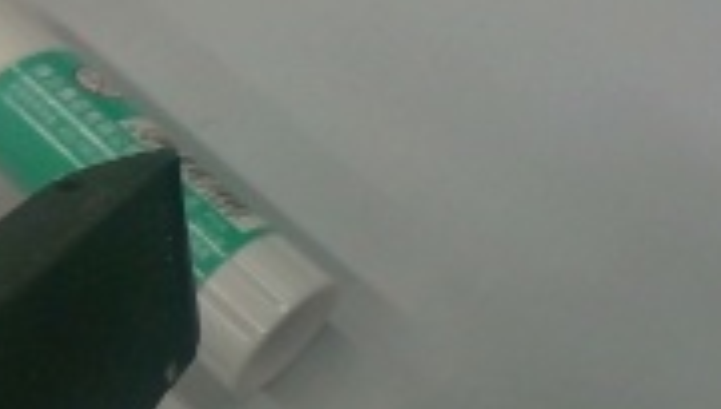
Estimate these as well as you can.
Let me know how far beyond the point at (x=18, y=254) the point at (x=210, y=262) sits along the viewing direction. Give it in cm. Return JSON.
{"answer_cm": 8.0}
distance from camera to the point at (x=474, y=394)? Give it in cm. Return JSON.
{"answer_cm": 16.6}
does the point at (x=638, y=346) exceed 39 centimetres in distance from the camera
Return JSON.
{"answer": false}
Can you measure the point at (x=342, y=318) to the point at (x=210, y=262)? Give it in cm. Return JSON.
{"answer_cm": 3.1}
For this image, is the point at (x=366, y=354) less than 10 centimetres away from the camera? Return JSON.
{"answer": false}
